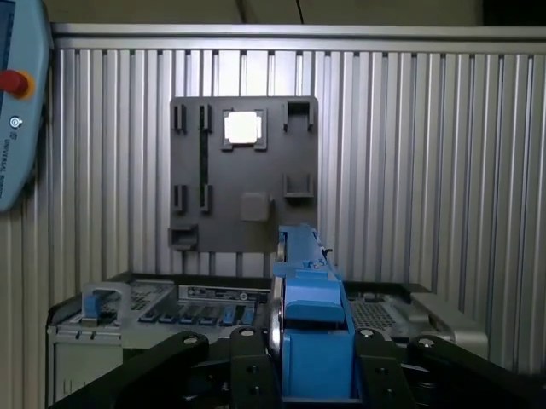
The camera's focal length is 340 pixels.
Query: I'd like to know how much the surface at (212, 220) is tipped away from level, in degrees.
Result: 1 degree
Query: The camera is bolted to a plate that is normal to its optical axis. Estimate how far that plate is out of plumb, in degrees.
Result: 89 degrees
